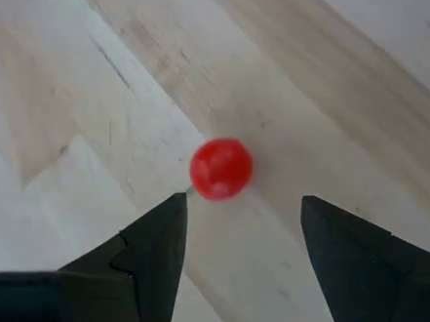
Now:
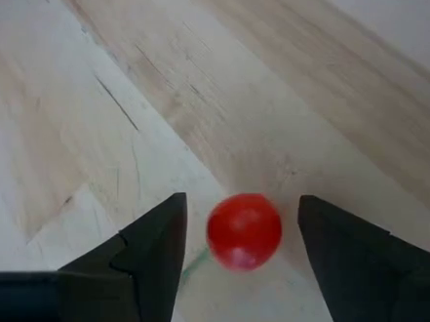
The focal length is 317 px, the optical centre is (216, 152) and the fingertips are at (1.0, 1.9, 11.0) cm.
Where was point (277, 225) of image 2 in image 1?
[249, 164]
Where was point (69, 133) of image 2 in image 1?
[64, 88]
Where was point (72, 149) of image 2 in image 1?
[67, 103]
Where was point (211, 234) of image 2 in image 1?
[193, 173]
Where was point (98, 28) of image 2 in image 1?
out of view
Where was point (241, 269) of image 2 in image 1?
[218, 200]
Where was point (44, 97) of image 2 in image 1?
[39, 55]
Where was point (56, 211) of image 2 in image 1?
[51, 159]
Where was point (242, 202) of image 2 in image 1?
[220, 143]
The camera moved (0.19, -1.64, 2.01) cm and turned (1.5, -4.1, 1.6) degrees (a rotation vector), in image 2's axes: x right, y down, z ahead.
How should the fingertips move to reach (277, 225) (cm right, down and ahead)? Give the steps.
In image 1: (249, 164)
Lens distortion: small
With the camera's turn undone = (249, 164) rotated by (-1.5, 4.1, -1.6) degrees = (273, 171)
Shift in y = 171 - 225 = -54 px
Pixels from centre = 171 - 152 = 19 px
Depth = (focal length * move down - pixels from centre * move ahead) / shift = (317 * (-1.64) - 19 * 2.01) / (-54) = (-519.88 - 38.19) / (-54) = -558.07 / (-54) = 10.3 cm
Right of the camera = (x - centre x) * depth / focal length = (277 - 216) * 10.3 / 317 = 2.0 cm
Down from the camera = (y - centre y) * depth / focal length = (225 - 152) * 10.3 / 317 = 2.4 cm
From the fingertips = (right, down, depth) - fingertips = (2.0, 2.4, 10.3) - (1.0, 1.9, 11.0) = (1.0, 0.5, -0.7) cm
Between the fingers? yes
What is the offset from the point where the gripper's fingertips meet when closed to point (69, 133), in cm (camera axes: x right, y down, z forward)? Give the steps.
In image 1: (64, 88)
Lens distortion: small
With the camera's turn undone = (64, 88) rotated by (-1.5, 4.1, -1.6) degrees = (90, 102)
Shift in y = 102 - 133 = -31 px
Pixels from centre = 102 - 152 = -50 px
Depth = (focal length * move down - pixels from centre * move ahead) / shift = (317 * (-1.64) - (-50) * 2.01) / (-31) = (-519.88 - (-100.5)) / (-31) = -419.38 / (-31) = 13.5 cm
Right of the camera = (x - centre x) * depth / focal length = (69 - 216) * 13.5 / 317 = -6.3 cm
Down from the camera = (y - centre y) * depth / focal length = (133 - 152) * 13.5 / 317 = -0.8 cm
From the fingertips = (right, down, depth) - fingertips = (-6.3, -0.8, 13.5) - (1.0, 1.9, 11.0) = (-7.3, -2.7, 2.5) cm
Between the fingers? no
